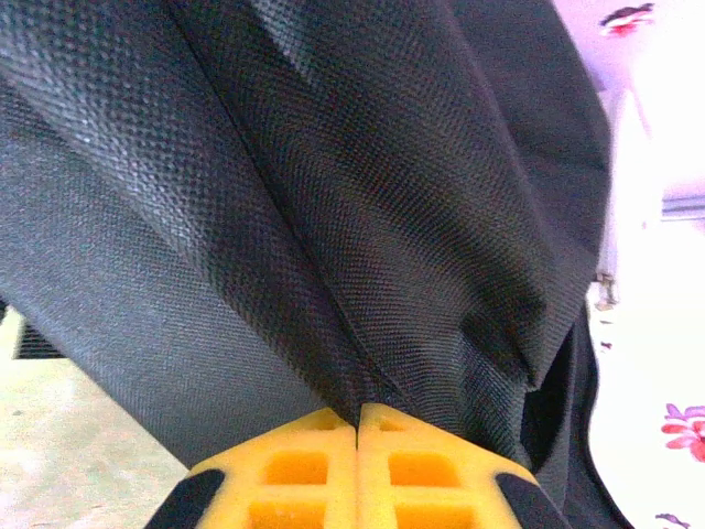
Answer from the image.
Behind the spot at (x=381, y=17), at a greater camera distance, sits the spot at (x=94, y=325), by 2.8 centimetres.
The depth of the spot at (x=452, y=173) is 8.3 centimetres.
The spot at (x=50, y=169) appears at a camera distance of 7.9 centimetres.
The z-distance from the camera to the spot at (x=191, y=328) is 9.4 centimetres.
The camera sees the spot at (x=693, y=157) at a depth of 60.4 centimetres.
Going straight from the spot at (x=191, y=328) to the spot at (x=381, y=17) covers 7.2 centimetres.
